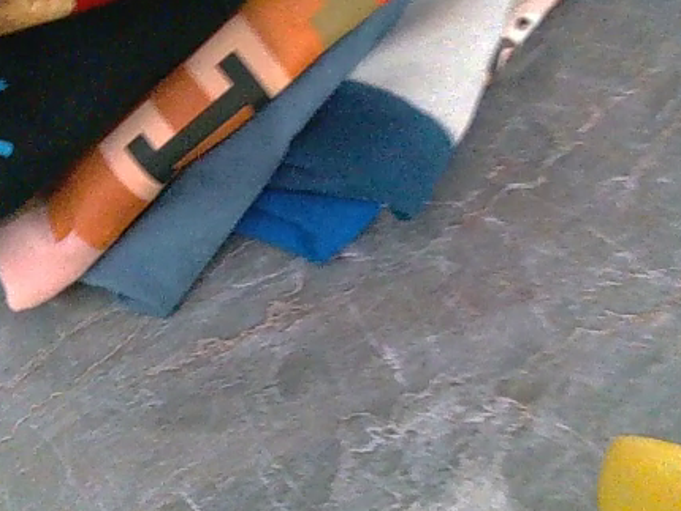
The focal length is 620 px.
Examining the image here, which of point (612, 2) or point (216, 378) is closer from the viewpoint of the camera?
point (216, 378)

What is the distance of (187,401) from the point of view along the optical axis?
16.9 cm

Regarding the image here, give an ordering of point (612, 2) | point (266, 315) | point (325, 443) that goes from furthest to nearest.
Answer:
point (612, 2) > point (266, 315) > point (325, 443)

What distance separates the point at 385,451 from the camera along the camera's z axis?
15.4 centimetres

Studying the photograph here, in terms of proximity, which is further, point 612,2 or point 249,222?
point 612,2

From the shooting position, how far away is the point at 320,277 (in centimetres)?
18.8

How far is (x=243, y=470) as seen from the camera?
0.509ft

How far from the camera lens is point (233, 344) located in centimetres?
17.8

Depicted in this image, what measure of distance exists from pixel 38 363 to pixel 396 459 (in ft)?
0.364

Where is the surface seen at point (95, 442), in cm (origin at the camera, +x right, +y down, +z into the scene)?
(-6.7, 5.1, 16.4)

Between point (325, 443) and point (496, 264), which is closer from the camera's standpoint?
point (325, 443)

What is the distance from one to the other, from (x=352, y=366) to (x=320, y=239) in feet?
0.130

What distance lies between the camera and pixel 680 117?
209mm

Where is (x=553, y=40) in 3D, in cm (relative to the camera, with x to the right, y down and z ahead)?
(8.2, -8.3, 24.2)

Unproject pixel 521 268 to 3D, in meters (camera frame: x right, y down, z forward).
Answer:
(0.051, 0.003, 0.181)

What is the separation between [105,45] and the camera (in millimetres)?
157

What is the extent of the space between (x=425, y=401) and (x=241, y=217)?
3.09 inches

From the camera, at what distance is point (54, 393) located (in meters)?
0.176

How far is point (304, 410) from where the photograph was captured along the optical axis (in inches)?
6.42

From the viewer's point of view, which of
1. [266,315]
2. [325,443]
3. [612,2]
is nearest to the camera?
[325,443]

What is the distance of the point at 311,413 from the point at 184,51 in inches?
4.07

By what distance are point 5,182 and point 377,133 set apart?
0.106 metres
